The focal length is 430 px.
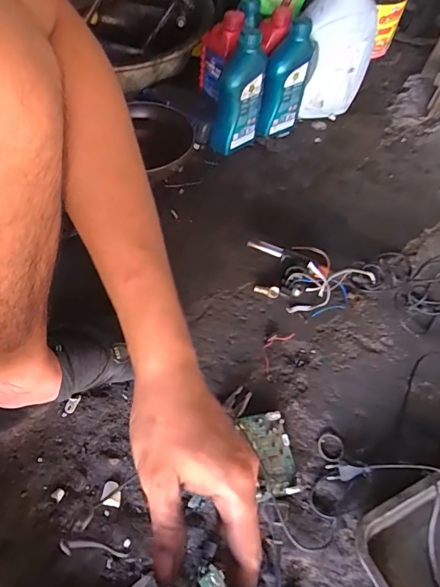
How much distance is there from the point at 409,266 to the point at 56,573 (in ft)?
2.477

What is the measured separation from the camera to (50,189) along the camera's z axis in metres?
0.263

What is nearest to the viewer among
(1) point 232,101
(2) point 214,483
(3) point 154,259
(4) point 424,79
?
(2) point 214,483

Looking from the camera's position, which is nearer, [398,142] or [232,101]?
[232,101]

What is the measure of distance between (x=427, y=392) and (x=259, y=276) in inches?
12.76

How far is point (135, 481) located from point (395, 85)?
48.30 inches

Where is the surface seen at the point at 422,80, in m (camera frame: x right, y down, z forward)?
(0.525, -0.573, 1.249)

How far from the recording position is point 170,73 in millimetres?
1050

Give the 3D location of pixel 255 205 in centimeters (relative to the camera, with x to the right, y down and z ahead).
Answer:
(6.0, -17.8, 89.7)

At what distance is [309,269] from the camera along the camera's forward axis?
77.3 cm

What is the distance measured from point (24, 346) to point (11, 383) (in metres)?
0.105

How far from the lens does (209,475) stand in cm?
27.4

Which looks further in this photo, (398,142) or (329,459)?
(398,142)

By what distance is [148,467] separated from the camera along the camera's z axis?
278 mm

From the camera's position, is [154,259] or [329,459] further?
[329,459]

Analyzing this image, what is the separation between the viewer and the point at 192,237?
2.735 ft

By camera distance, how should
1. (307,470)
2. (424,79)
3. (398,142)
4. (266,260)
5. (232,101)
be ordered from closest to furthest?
1. (307,470)
2. (266,260)
3. (232,101)
4. (398,142)
5. (424,79)

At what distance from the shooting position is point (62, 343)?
560mm

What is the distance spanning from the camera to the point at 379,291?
794 mm

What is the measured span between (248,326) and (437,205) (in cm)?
50.7

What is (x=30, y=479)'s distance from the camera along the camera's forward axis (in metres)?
0.554

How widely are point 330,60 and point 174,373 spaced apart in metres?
0.973

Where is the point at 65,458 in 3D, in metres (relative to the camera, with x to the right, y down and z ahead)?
(-0.226, 0.235, 0.580)
